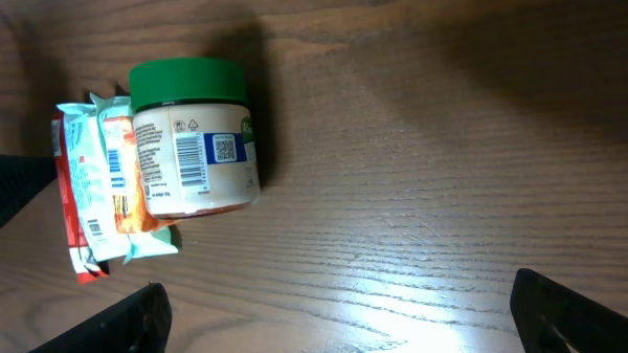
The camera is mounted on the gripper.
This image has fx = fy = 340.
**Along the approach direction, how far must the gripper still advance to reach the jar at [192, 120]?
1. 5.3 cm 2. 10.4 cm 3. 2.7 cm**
2. 10.4 cm

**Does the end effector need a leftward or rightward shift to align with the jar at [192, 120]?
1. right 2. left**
2. left

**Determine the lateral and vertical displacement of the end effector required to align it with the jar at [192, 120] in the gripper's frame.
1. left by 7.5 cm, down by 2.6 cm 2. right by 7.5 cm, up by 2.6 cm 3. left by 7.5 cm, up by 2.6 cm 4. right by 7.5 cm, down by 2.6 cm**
3. left by 7.5 cm, up by 2.6 cm

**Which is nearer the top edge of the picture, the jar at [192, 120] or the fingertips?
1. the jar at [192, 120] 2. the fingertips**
1. the jar at [192, 120]

